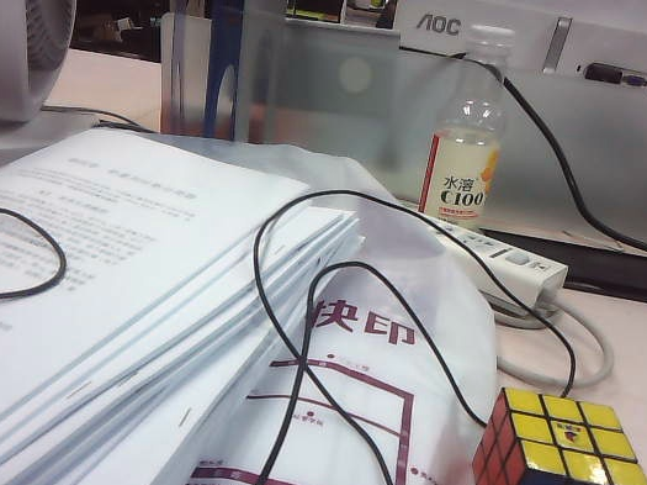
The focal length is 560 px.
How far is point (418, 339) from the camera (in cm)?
36.6
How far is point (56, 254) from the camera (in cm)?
29.7
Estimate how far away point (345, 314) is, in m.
0.369
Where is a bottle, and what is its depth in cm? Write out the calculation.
Location: (465, 142)
Endpoints: (439, 116), (502, 132)
Size in the image = sqrt((502 - 439)^2 + (132 - 116)^2) = 65 px
Real size: about 6.0 cm
Depth = focal length * real size / size in the image = 560 * 6.0 / 65 = 51.7 cm
